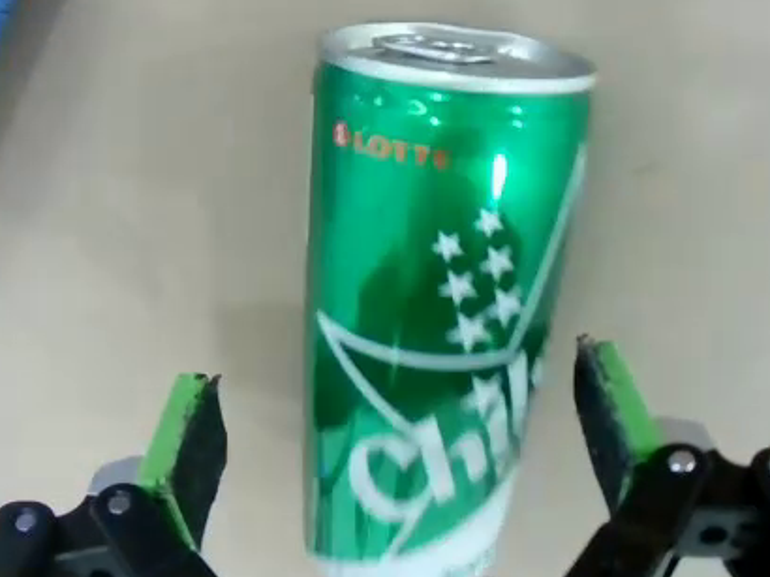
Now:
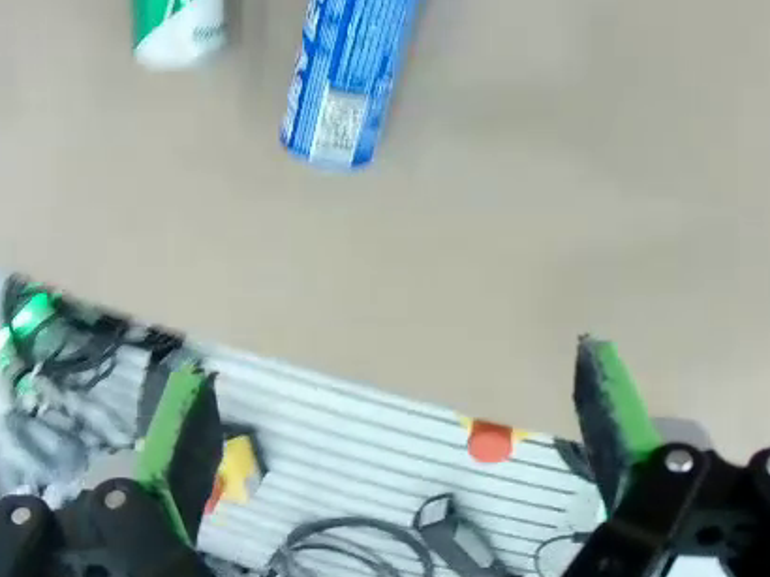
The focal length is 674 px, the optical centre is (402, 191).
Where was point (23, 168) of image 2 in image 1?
out of view
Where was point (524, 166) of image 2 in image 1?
[153, 411]
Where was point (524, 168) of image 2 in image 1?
[153, 414]
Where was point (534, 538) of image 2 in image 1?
out of view
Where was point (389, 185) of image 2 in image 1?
out of view
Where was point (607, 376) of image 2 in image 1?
on the gripper
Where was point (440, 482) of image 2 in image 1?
out of view
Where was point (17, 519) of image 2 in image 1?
on the gripper
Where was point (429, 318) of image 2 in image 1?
hidden
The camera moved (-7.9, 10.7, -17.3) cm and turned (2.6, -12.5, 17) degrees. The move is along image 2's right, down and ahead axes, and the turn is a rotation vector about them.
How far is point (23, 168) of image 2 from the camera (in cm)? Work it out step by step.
Same point in image 1: out of view, so can't triangulate
Depth by eye ≈ 45.7 cm
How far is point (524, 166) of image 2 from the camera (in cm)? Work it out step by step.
Same point in image 1: (153, 411)
Lens distortion: too large to triangulate
Depth by eye ≈ 37.7 cm
